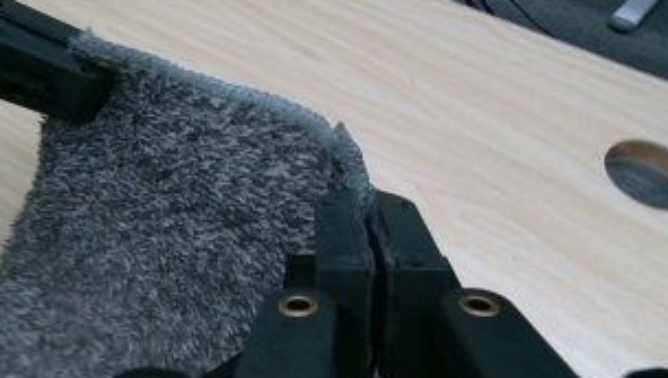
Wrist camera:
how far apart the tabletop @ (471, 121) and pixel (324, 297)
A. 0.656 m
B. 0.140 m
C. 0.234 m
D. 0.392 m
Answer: C
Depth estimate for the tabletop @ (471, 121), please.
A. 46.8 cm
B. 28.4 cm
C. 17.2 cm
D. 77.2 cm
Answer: B
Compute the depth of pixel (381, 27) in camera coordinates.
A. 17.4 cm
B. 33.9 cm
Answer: B
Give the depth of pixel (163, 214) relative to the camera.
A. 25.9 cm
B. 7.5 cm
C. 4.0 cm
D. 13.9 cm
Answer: D
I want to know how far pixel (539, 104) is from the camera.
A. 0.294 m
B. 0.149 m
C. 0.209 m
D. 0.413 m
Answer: A
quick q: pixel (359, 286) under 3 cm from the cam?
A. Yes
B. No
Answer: B
